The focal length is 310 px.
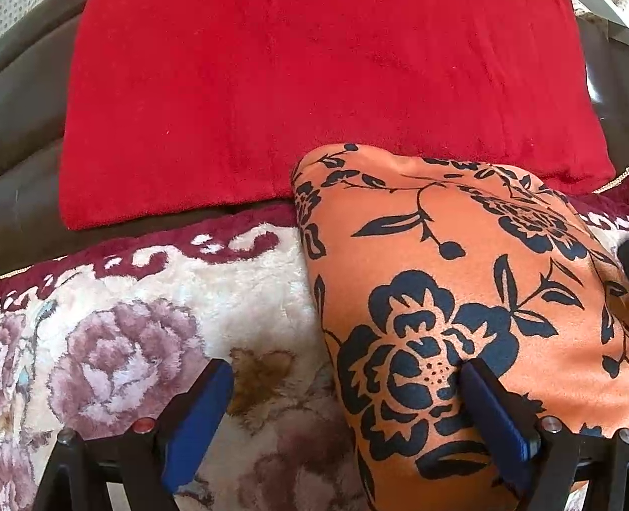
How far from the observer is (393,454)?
0.260 ft

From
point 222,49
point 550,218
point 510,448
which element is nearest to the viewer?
point 510,448

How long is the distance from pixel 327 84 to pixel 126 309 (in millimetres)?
274

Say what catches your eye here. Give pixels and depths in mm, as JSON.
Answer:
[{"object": "plush floral blanket", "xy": [112, 333], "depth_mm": 168}, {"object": "red fleece cloth", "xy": [326, 84], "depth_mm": 282}]

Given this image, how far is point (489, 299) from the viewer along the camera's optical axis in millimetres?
107

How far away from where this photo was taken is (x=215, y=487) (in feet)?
0.348

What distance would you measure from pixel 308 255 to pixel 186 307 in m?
0.090

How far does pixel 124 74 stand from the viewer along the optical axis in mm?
253

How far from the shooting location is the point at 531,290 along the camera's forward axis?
4.35 inches

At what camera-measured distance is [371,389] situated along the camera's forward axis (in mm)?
97

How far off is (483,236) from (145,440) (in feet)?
0.502

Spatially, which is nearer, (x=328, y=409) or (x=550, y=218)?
(x=328, y=409)

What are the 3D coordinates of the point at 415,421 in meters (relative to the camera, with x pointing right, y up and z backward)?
(0.031, -0.053, -0.083)

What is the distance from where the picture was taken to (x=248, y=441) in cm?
12.4

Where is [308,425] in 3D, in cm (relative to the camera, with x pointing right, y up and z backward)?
(-0.4, -7.8, -12.7)

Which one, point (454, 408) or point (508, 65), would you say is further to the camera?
point (508, 65)

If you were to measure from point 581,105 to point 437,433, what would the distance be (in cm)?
52.0

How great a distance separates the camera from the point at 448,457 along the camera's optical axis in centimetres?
7.3
